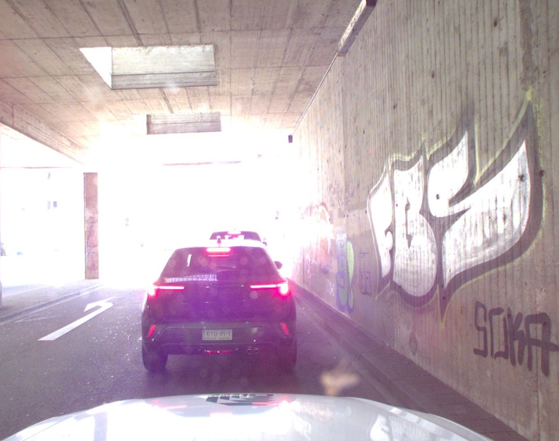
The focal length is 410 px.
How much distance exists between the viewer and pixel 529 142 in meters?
3.03

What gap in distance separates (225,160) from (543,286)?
15241mm

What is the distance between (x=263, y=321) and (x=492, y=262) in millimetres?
2277

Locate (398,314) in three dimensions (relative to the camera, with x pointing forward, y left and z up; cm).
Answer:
(529, -144, -117)

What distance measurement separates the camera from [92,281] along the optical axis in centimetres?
1379

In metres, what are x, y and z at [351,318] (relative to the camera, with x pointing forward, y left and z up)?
(7.29, -1.19, -1.70)

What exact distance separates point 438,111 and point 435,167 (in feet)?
1.77

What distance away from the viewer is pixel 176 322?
418cm

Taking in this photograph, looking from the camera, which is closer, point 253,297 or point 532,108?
point 532,108

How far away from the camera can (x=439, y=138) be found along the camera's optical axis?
169 inches

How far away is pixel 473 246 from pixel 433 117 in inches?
55.4

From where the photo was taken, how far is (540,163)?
2956 mm

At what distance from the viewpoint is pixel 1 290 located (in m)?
8.23

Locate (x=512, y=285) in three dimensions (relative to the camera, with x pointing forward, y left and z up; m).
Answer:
(3.22, -1.68, -0.48)

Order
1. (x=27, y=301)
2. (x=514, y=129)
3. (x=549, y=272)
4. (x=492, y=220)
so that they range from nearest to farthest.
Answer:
(x=549, y=272) → (x=514, y=129) → (x=492, y=220) → (x=27, y=301)

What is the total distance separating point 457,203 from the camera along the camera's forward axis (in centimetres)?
393

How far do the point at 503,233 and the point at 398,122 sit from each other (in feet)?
7.76

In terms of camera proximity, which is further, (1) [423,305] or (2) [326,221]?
(2) [326,221]

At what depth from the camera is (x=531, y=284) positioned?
9.94 feet

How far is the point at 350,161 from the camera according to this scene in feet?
23.9

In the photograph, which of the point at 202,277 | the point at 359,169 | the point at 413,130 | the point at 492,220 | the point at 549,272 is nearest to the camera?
the point at 549,272

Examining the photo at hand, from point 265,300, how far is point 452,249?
1.88m

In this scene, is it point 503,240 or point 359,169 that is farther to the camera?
point 359,169
